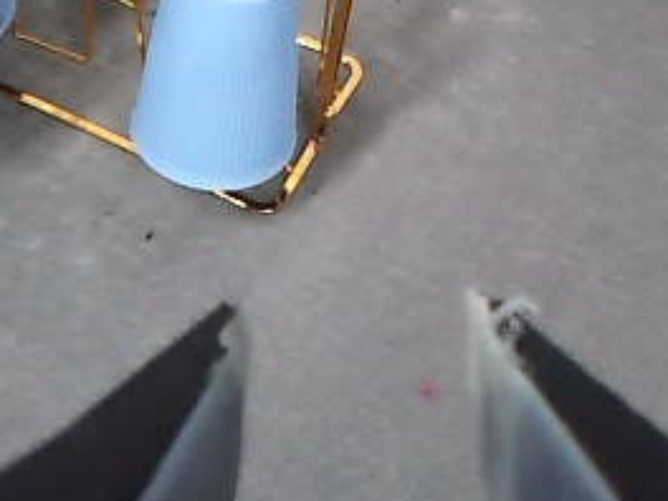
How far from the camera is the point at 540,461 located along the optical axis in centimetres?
10.6

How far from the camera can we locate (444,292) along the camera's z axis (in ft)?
1.910

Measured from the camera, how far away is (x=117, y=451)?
95 millimetres

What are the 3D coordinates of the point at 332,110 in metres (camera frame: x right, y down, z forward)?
(-0.001, -0.079, 0.636)

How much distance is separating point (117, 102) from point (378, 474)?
24.4cm

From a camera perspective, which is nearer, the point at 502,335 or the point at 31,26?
the point at 502,335

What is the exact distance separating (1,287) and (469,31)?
12.47 inches

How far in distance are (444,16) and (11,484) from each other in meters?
0.631

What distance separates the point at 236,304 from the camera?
56.0cm

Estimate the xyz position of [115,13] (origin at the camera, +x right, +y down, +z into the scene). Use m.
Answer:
(-0.127, -0.137, 0.653)

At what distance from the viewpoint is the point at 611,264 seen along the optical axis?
60.8 cm

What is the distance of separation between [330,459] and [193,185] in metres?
0.141

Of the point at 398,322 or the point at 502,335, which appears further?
the point at 398,322

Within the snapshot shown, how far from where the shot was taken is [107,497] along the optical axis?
0.289 feet

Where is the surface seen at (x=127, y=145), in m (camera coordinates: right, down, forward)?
(-0.108, -0.055, 0.601)

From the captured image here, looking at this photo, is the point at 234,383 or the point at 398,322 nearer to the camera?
the point at 234,383

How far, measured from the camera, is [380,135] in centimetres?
63.4

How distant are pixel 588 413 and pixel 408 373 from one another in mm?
453

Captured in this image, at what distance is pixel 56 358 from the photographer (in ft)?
1.740

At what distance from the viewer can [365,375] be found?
0.550 m

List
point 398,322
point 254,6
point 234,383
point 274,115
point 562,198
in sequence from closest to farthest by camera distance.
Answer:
1. point 234,383
2. point 254,6
3. point 274,115
4. point 398,322
5. point 562,198

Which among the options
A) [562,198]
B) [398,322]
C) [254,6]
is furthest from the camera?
[562,198]

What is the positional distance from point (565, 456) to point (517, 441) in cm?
1.5
